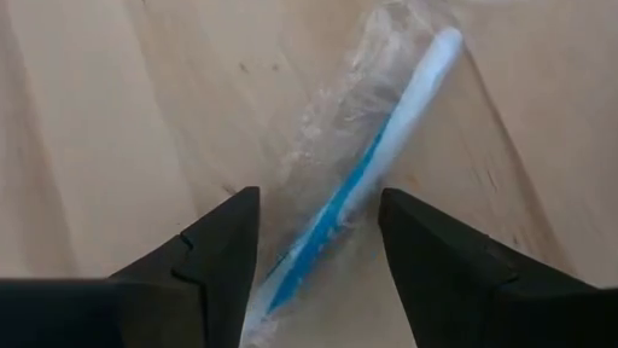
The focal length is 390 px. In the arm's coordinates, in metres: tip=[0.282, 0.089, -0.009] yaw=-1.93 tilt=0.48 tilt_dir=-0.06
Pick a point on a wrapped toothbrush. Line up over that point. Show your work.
Wrapped toothbrush: at (374, 163)
Going straight down, the gripper lands at: (331, 201)
Offset right in the image ≈ 0.012 m
Offset up in the image ≈ 0.011 m
Image right, in the arm's axes = (cos(yaw), sin(yaw)) = (cos(-1.93), sin(-1.93)) = (-0.352, -0.936)
Image up, in the arm's axes = (-sin(yaw), cos(yaw)) = (0.936, -0.352)
Move = offset right × image right + offset up × image up = 0.012 × (-0.352, -0.936) + 0.011 × (0.936, -0.352) = (0.006, -0.015) m
New position = tip + move = (0.282, 0.089) + (0.006, -0.015) = (0.288, 0.074) m
Length of the move = √(0.006² + (-0.015)²) = 0.016 m
Lined up before the move (within 0.02 m)? 0.016 < 0.02, so yes
